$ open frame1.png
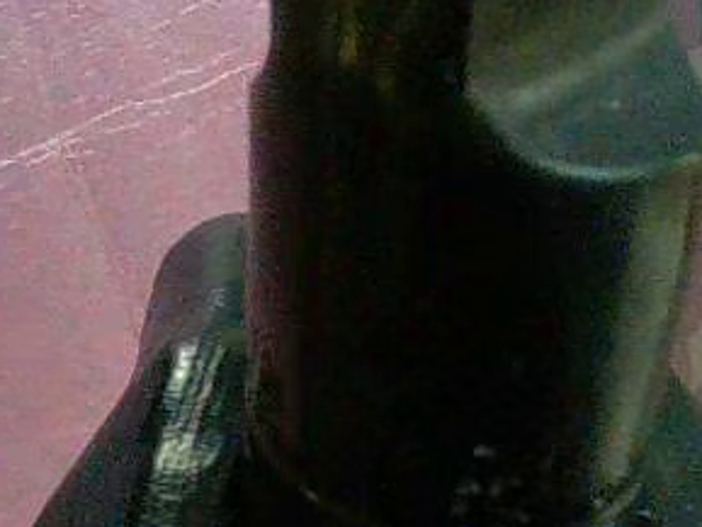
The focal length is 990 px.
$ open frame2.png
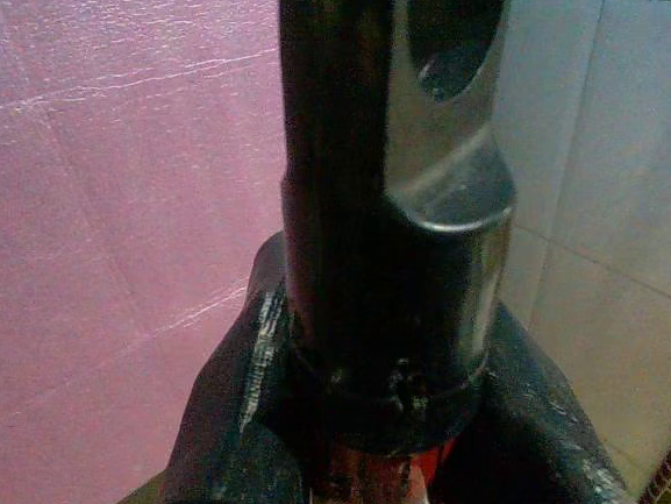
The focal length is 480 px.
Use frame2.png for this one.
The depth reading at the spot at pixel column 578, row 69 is 39.7 cm.
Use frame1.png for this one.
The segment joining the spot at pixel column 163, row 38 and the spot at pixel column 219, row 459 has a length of 24.9 cm.
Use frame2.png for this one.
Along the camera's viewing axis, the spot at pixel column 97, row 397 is 35.3 cm out.
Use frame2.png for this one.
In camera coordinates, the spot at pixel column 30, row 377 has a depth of 31.2 cm.
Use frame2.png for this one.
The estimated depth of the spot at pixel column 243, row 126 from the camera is 33.1 cm.
